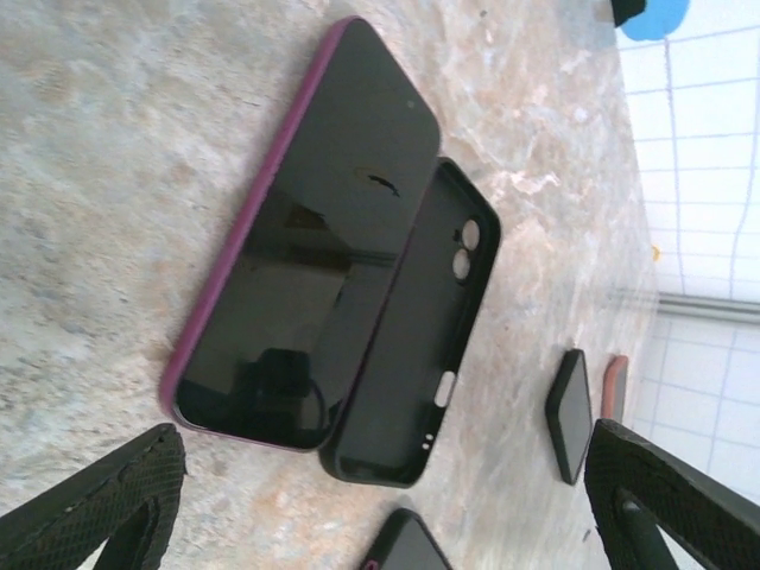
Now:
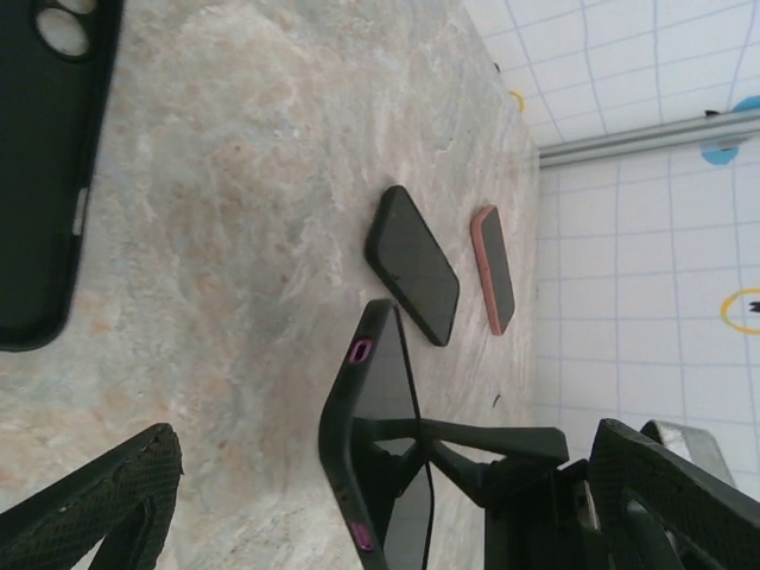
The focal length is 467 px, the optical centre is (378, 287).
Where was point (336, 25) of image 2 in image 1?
[571, 220]
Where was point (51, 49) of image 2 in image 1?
[455, 277]
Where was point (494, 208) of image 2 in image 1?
[626, 359]
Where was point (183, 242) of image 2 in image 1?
[470, 403]
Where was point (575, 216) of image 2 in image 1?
[681, 366]
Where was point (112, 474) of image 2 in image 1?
on the gripper
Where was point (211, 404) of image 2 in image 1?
[453, 525]
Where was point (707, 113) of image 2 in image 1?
out of view
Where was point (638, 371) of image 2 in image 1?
hidden
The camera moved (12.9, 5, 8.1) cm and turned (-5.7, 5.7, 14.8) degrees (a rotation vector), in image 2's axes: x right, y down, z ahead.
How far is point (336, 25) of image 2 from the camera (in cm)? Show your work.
In image 1: (571, 220)
Lens distortion: small
With the camera's turn undone = (571, 220) rotated by (5.7, -5.7, -14.8) degrees = (494, 134)
Parallax in x = 494 - 336 = 158 px
Pixels from centre = 494 - 378 = 116 px
Depth = (focal length × move right - pixels from centre × move ahead) / parallax = (467 × 12.9 - 116 × 8.1) / 158 = (6024.3 - 939.6) / 158 = 5084.7 / 158 = 32.2 cm
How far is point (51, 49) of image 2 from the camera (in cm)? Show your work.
In image 1: (455, 277)
Lens distortion: small
With the camera's turn undone = (455, 277) rotated by (5.7, -5.7, -14.8) degrees = (398, 218)
Parallax in x = 398 - 51 = 347 px
Pixels from centre = 398 - 378 = 20 px
Depth = (focal length × move right - pixels from centre × move ahead) / parallax = (467 × 12.9 - 20 × 8.1) / 347 = (6024.3 - 162) / 347 = 5862.3 / 347 = 16.9 cm
